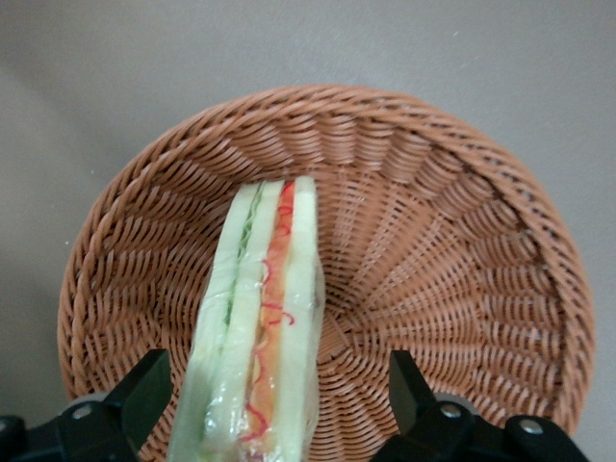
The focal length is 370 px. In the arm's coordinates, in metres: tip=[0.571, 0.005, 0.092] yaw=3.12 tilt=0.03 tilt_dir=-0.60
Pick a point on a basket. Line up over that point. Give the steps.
Basket: pixel (449, 257)
Where the gripper would land: (282, 355)
Gap right in the image ≈ 0.098 m
Gap up in the image ≈ 0.027 m
Image right, in the arm's axes = (cos(yaw), sin(yaw)) = (cos(3.12), sin(3.12)) = (-1.000, 0.022)
Image up, in the arm's axes = (-sin(yaw), cos(yaw)) = (-0.022, -1.000)
Move = gap right × image right + gap up × image up = 0.098 × (-1.000, 0.022) + 0.027 × (-0.022, -1.000) = (-0.099, -0.025) m
Target = tip + move = (0.571, 0.005) + (-0.099, -0.025) = (0.472, -0.020) m
Distance to move = √((-0.099)² + (-0.025)²) = 0.102 m
Lined up already (within 0.02 m)? 0.102 ≥ 0.02, so no
